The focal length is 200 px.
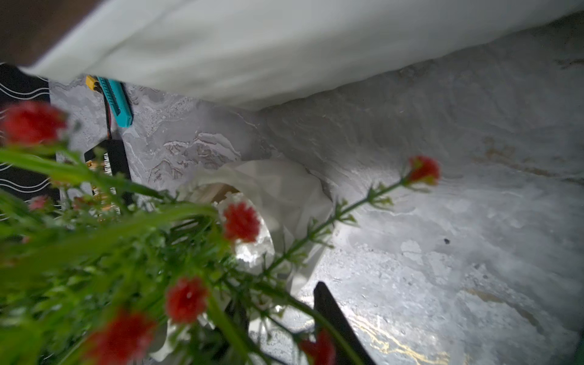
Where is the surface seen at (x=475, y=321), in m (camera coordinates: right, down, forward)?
(0.119, 0.082, 0.127)

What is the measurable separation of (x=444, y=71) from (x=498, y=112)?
0.118 feet

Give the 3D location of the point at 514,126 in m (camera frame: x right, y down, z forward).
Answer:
(0.127, -0.027, 0.112)

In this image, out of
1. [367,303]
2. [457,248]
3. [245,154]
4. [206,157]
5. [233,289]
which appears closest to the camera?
[233,289]

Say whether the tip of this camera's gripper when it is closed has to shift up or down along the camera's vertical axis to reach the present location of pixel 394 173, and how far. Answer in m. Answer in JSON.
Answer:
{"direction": "up", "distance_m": 0.054}

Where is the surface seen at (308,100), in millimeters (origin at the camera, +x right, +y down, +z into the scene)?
(19, -58, 160)

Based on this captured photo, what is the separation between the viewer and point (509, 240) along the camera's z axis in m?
0.12

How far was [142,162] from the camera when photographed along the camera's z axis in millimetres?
254

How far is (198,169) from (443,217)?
212 millimetres

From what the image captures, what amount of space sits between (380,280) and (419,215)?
52mm

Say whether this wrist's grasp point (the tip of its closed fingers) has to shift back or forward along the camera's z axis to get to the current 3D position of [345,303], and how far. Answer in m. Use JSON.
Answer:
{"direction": "forward", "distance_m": 0.066}

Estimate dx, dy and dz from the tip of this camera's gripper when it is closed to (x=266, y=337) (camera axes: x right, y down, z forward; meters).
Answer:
(-0.018, 0.092, 0.101)

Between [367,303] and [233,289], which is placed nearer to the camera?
[233,289]

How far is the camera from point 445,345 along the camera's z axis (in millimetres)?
135

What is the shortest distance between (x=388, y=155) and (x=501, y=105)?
0.06 m

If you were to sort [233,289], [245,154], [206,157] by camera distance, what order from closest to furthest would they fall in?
[233,289]
[245,154]
[206,157]

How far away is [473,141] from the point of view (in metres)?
0.12

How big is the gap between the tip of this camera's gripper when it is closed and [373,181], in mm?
94

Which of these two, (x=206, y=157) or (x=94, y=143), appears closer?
(x=206, y=157)

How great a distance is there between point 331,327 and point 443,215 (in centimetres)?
10.8

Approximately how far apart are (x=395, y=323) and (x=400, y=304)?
14 mm

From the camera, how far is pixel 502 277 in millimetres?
120

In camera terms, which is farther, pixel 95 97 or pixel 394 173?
pixel 95 97

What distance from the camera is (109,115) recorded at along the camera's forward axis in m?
0.27

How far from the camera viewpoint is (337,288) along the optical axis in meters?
0.16

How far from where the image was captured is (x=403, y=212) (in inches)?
5.46

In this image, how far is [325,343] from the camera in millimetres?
61
